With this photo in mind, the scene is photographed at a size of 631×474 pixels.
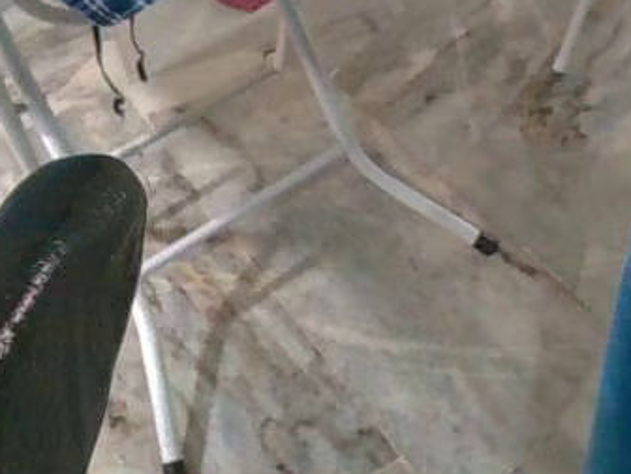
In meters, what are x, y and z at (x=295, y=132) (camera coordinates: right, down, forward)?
(-0.029, -0.168, 1.216)

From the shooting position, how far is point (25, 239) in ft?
0.255

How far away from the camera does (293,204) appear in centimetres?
112.7

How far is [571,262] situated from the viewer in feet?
3.270

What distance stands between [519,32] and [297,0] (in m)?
0.539

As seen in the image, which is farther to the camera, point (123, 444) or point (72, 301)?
point (123, 444)

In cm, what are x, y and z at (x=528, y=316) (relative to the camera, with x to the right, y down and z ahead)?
(26.6, 9.8, 95.7)

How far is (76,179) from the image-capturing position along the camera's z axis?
0.296 feet

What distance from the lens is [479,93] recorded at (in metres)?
1.222

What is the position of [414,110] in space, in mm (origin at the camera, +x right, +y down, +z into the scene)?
(161, -206, 1220)

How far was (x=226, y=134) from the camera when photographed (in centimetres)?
123.6

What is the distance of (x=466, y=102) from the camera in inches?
47.75

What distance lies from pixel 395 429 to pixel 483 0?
0.849m

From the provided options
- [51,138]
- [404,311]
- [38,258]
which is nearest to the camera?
[38,258]

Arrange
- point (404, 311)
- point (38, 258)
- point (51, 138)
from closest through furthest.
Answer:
1. point (38, 258)
2. point (51, 138)
3. point (404, 311)

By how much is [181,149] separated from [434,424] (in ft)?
1.973

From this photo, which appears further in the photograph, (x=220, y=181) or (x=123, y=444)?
(x=220, y=181)

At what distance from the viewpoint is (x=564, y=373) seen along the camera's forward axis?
2.971 ft

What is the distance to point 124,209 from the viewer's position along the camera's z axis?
9.2cm

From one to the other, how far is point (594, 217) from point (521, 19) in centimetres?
46.6

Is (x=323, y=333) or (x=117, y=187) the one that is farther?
(x=323, y=333)

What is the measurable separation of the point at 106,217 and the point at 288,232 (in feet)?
3.304

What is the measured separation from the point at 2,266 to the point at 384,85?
48.40 inches
